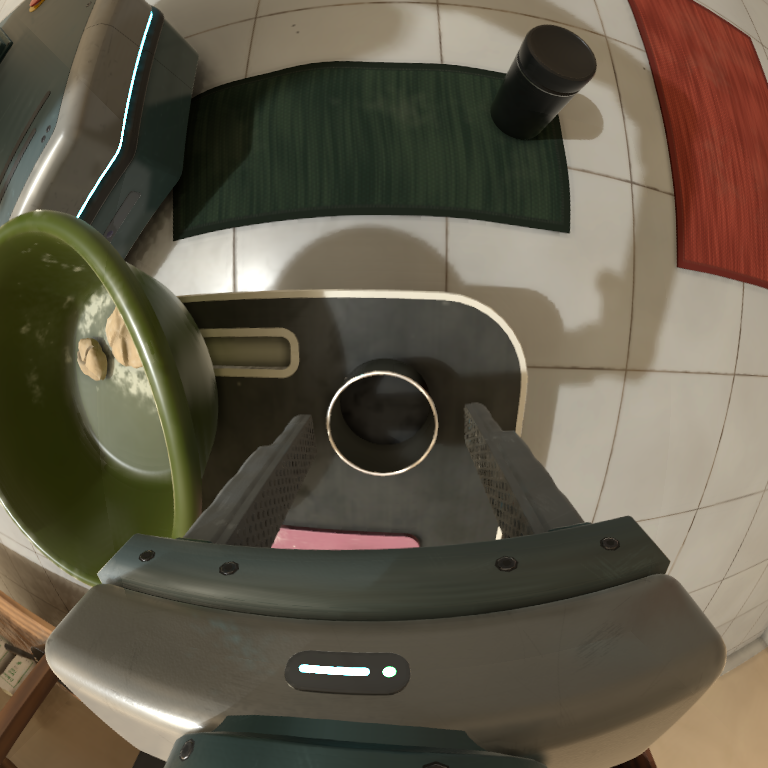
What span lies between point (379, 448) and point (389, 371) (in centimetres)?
6.9

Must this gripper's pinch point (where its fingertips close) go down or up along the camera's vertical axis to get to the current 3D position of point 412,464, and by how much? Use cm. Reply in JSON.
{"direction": "down", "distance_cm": 2.2}

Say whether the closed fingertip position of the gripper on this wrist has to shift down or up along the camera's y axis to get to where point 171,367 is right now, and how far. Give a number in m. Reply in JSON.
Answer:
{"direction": "up", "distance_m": 0.033}

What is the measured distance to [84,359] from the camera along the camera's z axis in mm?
230

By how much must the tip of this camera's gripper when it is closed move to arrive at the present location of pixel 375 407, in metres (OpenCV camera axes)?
(-0.009, -0.010, 0.041)

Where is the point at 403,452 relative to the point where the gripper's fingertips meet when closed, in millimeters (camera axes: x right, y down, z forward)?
(10, 19, 29)

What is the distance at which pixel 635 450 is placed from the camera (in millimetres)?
524

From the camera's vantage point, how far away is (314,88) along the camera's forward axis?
1.321ft

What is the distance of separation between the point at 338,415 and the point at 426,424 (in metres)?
0.059

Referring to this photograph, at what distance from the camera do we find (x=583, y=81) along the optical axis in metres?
0.238

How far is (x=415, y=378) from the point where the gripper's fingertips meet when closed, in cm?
3.3

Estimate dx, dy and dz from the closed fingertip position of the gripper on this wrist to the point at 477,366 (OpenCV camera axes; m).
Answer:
(0.059, -0.037, 0.031)

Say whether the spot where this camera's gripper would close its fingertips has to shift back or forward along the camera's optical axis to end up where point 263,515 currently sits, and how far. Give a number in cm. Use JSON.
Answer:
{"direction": "back", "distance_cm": 8.4}

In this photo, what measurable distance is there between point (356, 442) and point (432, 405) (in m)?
0.068

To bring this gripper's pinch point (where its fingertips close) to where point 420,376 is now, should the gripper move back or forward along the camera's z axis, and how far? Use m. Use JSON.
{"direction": "forward", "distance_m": 0.027}

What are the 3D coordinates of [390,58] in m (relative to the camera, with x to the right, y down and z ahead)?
(0.010, -0.479, 0.388)

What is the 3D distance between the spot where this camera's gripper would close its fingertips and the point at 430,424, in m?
0.034

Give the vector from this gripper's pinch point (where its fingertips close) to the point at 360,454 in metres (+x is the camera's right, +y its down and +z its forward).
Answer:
(-0.018, 0.019, 0.024)

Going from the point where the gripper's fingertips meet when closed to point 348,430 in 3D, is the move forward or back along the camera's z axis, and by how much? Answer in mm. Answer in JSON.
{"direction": "forward", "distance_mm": 41}

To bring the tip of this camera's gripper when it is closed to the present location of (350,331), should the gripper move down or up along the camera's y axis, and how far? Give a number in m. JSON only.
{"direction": "up", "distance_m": 0.060}
